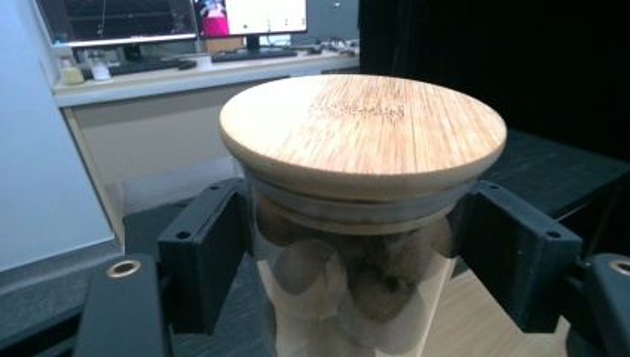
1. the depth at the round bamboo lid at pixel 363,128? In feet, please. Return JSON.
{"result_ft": 0.2}
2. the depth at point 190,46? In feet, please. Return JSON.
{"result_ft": 5.4}
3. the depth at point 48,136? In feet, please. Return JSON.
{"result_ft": 4.0}
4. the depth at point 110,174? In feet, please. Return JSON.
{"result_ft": 4.5}
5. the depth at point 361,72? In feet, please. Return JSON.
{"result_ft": 5.0}
